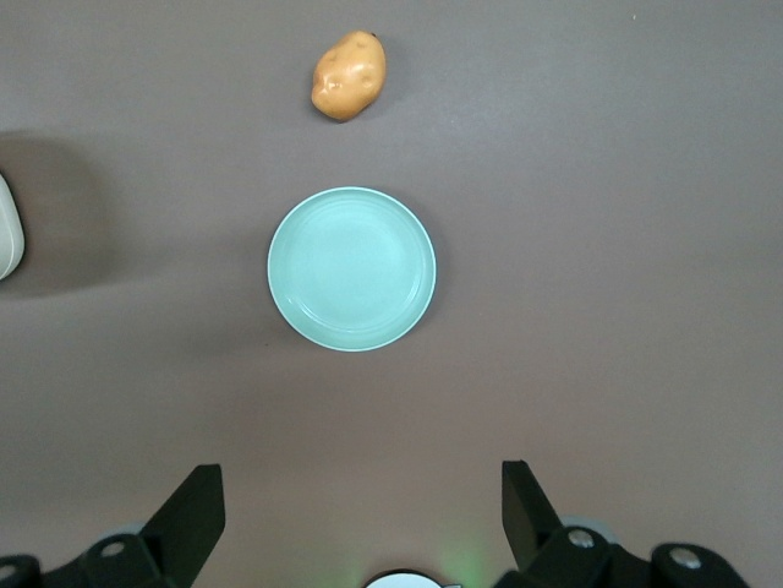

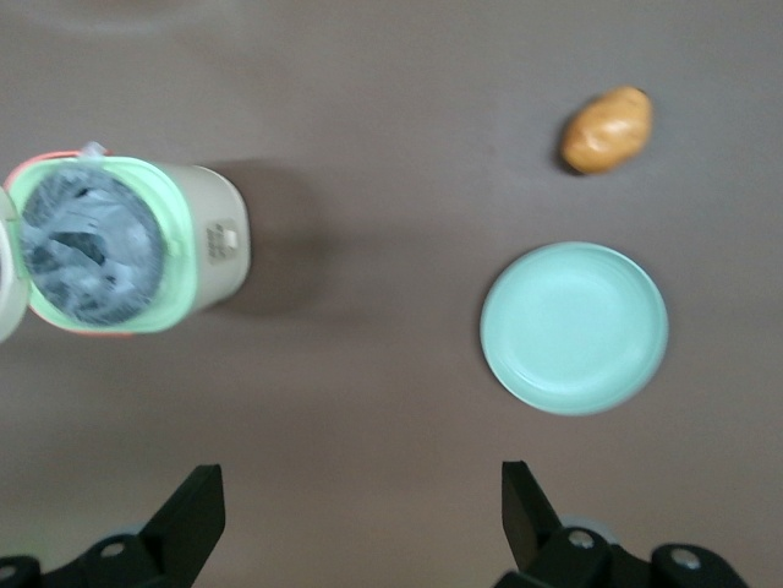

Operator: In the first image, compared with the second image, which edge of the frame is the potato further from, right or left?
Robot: Right.
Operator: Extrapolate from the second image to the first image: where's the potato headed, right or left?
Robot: Left.
